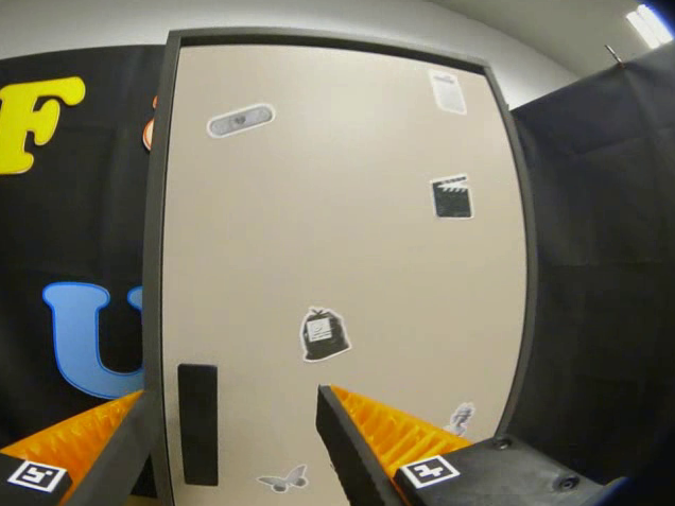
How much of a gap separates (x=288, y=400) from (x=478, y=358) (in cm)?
18.6

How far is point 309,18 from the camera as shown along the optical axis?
90.4cm

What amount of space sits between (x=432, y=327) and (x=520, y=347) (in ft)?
0.41

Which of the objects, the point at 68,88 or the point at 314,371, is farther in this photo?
the point at 68,88

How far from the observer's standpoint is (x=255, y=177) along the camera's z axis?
0.899 feet

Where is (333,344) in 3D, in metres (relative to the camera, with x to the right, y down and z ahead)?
(0.000, 0.085, 0.277)

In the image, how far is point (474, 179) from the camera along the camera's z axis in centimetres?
32.2

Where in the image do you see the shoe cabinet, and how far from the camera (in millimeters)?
[341, 274], 284 millimeters

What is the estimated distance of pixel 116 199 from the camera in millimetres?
617

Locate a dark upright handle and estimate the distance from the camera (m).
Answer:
(197,423), 0.244 m

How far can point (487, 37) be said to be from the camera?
126.1 centimetres

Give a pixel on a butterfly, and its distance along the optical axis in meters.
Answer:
(283, 483), 0.259 meters

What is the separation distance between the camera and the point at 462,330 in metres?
0.31

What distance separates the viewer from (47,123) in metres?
0.56

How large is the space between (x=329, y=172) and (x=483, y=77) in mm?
257

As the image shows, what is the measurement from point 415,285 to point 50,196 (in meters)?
0.75

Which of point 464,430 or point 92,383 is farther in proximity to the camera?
point 92,383

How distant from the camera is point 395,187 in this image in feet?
0.99

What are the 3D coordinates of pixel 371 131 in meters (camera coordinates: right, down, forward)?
(0.037, -0.126, 0.302)

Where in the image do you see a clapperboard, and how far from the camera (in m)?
(453, 196), 0.314 m

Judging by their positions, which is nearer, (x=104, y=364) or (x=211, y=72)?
(x=211, y=72)
